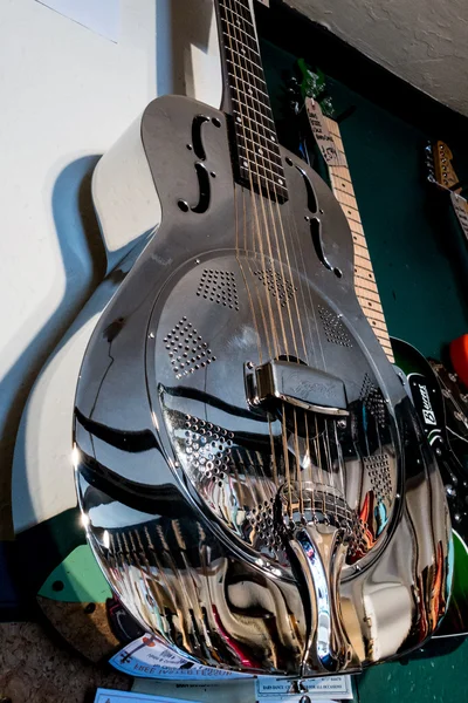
The guitar neck near 359,241 sits 118.0 centimeters from the camera.
